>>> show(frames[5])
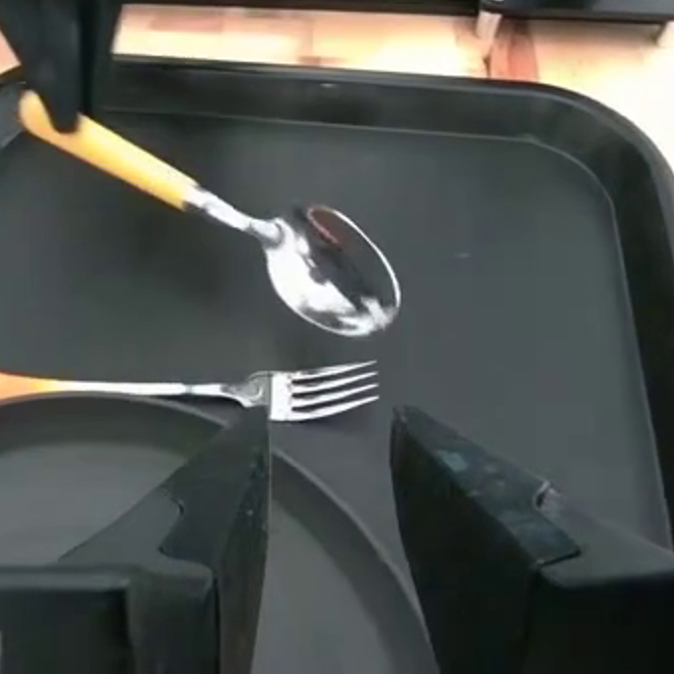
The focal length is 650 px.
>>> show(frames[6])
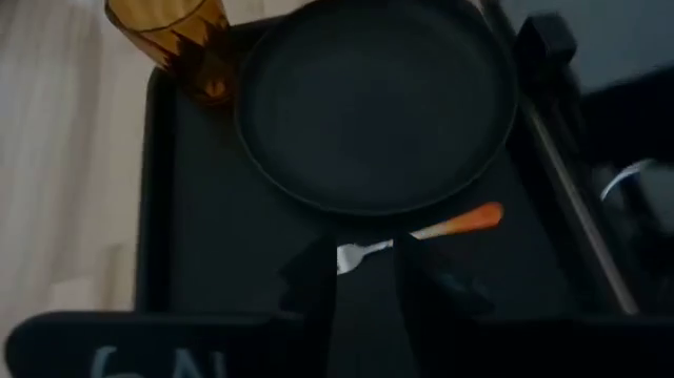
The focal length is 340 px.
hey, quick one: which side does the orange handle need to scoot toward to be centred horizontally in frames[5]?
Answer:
right
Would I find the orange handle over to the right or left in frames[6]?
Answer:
right
